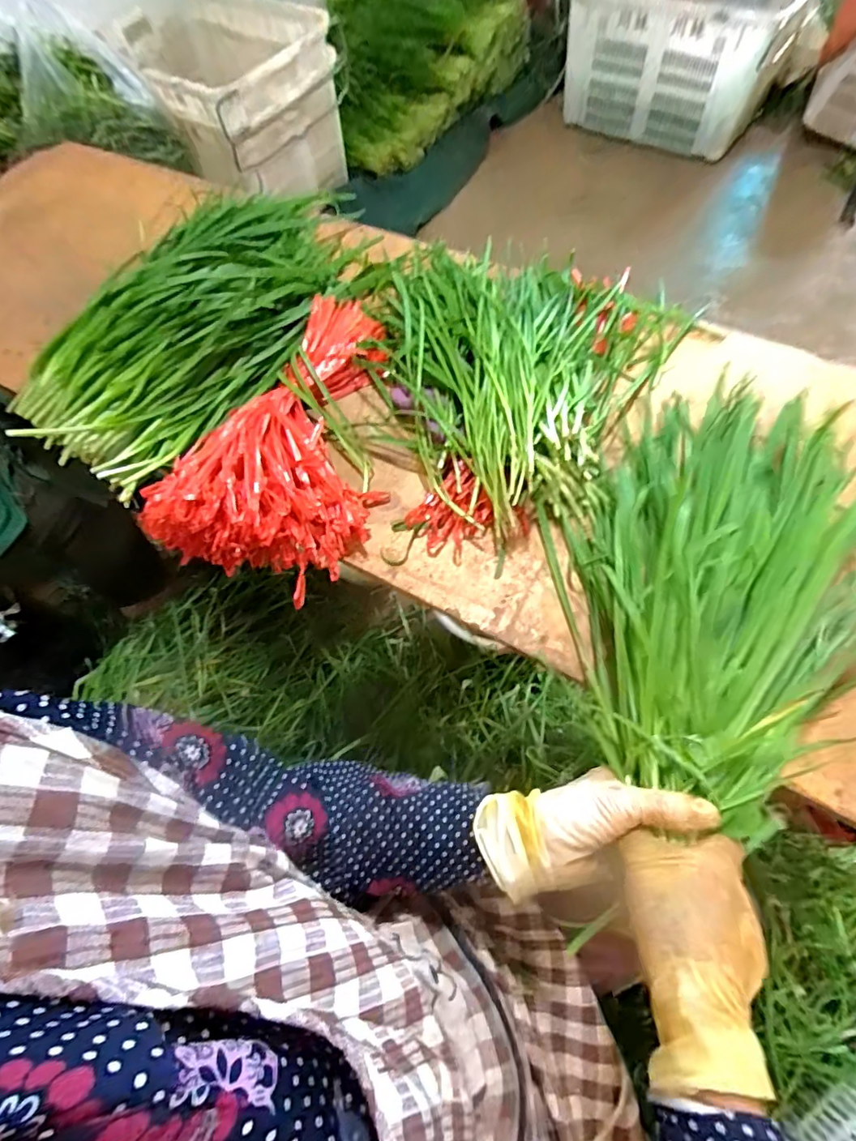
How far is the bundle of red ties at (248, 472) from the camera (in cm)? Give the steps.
Endpoints: (376, 321), (166, 550)
Real size ≈ 32.5 cm
Size in pixels = √((376 − 166)² + (550 − 321)²) = 311 px
Focal length ≈ 500 px
Depth = focal length × real size ÷ size in pixels = 500 × 32.5 ÷ 311 = 52.3 cm
